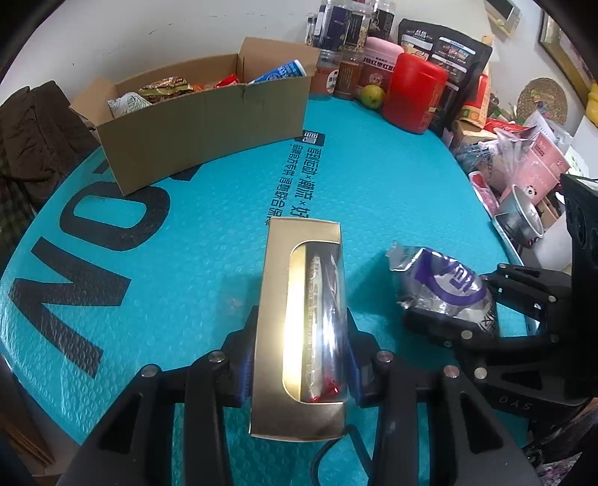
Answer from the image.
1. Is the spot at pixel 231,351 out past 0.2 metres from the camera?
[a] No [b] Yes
[a]
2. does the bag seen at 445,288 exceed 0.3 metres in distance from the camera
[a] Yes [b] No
[b]
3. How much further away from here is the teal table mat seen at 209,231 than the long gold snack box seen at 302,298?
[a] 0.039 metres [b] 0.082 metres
[b]
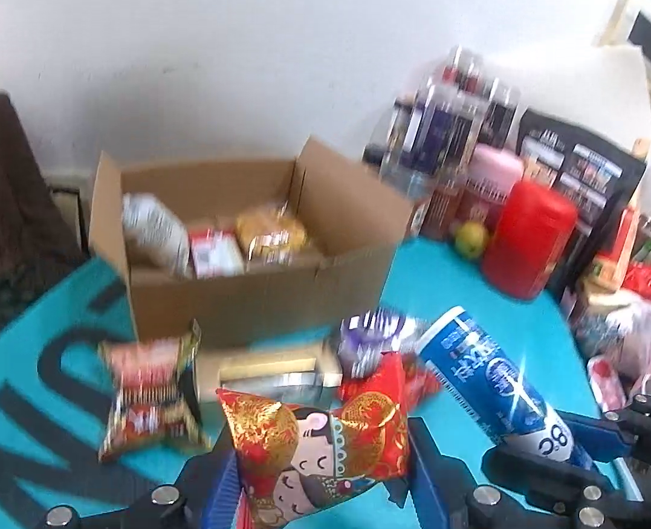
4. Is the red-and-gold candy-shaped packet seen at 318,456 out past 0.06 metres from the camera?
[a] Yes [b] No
[a]
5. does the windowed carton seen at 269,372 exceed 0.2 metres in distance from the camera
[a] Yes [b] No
[a]
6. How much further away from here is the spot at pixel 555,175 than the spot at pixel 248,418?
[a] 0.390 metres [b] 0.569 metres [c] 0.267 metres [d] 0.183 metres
[a]
